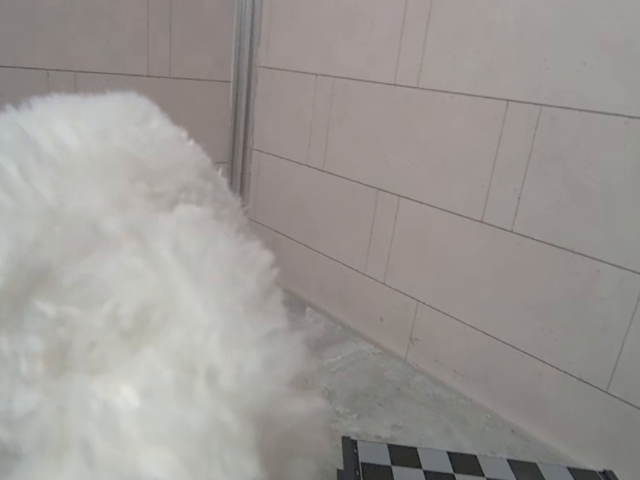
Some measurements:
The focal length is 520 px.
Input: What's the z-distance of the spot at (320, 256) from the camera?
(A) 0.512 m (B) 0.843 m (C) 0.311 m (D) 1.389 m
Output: B
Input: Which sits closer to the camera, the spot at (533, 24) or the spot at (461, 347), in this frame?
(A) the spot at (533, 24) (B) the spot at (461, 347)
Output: A
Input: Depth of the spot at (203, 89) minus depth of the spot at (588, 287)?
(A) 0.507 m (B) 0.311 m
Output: B
